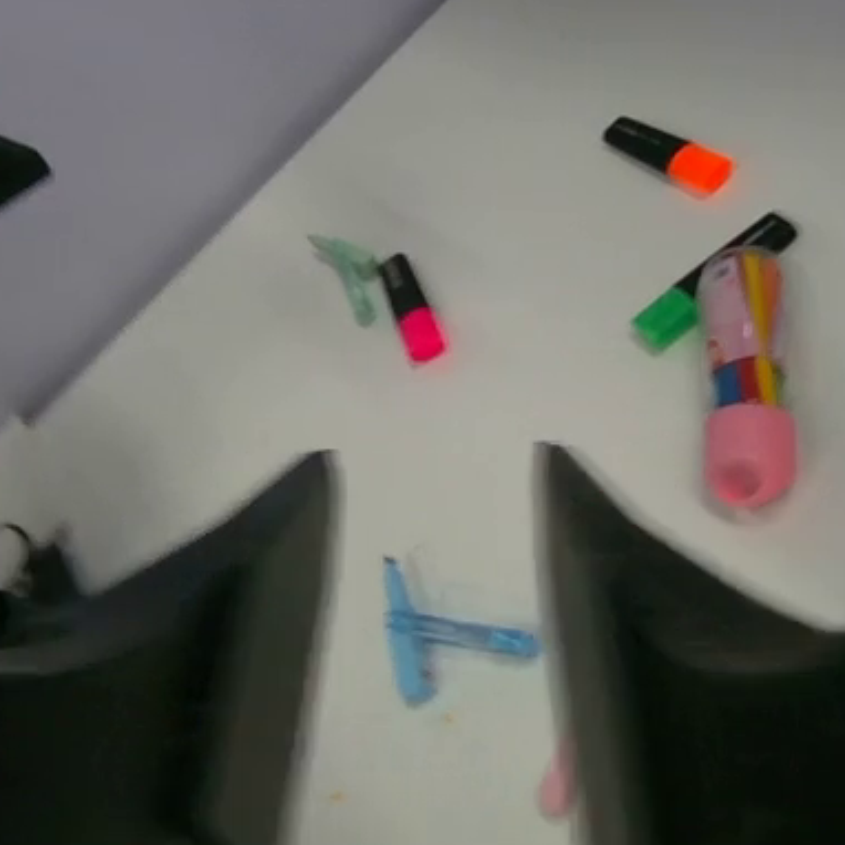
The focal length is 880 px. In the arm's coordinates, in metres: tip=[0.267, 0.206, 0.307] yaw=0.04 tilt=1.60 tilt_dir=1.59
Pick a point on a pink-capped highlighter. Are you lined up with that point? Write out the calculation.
Pink-capped highlighter: pixel (410, 308)
Going straight down, the gripper lands at: (781, 835)
Offset right in the image ≈ -0.158 m
Offset up in the image ≈ 0.331 m
Image right, in the arm's axes = (cos(yaw), sin(yaw)) = (cos(0.04), sin(0.04)) = (0.999, 0.040)
Image up, in the arm's axes = (-sin(yaw), cos(yaw)) = (-0.040, 0.999)
Move = offset right · image right + offset up · image up = -0.158 · (0.999, 0.040) + 0.331 · (-0.040, 0.999) = (-0.171, 0.324) m
New position = tip + move = (0.267, 0.206) + (-0.171, 0.324) = (0.096, 0.530) m
Distance to move = √((-0.171)² + 0.324²) = 0.366 m
Lined up (within 0.02 m)? 0.366 ≥ 0.02, so no
